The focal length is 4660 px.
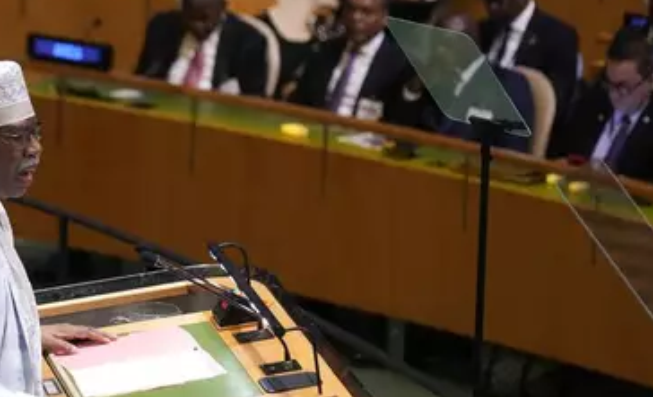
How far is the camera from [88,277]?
1680cm

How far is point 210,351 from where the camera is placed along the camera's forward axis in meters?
7.68

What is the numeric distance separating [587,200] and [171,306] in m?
4.25

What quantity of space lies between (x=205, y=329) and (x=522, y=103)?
307 inches

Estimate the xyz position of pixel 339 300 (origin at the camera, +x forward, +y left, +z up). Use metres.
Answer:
(15.09, -0.04, -0.33)

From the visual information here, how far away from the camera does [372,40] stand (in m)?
16.4

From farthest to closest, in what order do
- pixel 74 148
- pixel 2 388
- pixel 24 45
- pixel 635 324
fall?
1. pixel 24 45
2. pixel 74 148
3. pixel 635 324
4. pixel 2 388

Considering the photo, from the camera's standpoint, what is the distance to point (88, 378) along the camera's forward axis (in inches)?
295

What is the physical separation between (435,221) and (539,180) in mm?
503

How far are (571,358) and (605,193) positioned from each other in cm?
212

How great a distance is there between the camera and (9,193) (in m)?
7.27

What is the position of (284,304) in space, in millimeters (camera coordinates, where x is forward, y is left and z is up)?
(8143, 74, -185)

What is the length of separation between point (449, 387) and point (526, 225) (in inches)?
37.6

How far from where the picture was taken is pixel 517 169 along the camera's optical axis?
46.6ft

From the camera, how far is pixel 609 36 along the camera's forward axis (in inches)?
725

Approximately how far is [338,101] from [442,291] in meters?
1.98

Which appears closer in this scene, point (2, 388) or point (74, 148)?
point (2, 388)

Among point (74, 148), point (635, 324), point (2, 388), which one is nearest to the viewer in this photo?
point (2, 388)

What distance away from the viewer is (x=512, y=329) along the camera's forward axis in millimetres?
14307

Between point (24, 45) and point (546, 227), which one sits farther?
point (24, 45)

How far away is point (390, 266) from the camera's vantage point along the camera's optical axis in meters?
14.8

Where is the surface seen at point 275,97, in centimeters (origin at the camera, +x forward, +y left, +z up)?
(1684, 18, 36)
